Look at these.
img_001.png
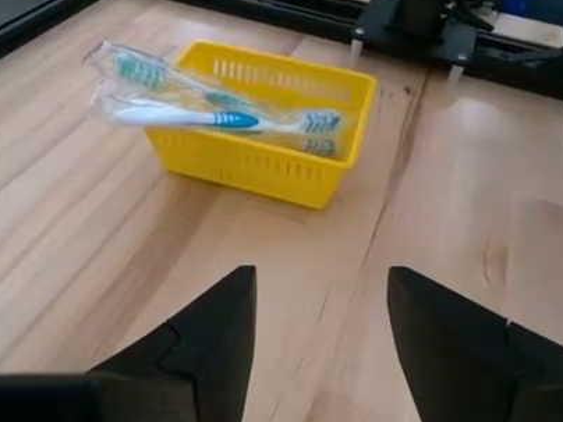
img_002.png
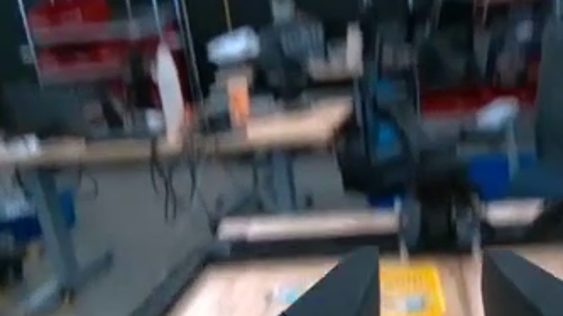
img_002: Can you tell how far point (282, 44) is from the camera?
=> roughly 342.0 cm
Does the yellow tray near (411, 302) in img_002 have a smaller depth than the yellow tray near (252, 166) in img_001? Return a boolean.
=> false
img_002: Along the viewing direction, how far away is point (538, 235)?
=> roughly 75.0 cm
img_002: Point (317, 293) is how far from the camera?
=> roughly 8.3 cm
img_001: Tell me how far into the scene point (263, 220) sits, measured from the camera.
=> roughly 31.5 cm
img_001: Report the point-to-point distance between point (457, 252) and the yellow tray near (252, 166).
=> roughly 15.2 cm
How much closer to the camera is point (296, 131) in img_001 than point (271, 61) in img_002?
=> 293.8 cm
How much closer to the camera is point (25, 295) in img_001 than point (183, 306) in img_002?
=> 49.8 cm
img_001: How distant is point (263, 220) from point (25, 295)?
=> roughly 15.2 cm
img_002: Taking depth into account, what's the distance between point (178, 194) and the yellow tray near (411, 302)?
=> roughly 321.8 cm
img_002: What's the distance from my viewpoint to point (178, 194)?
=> roughly 370.9 cm
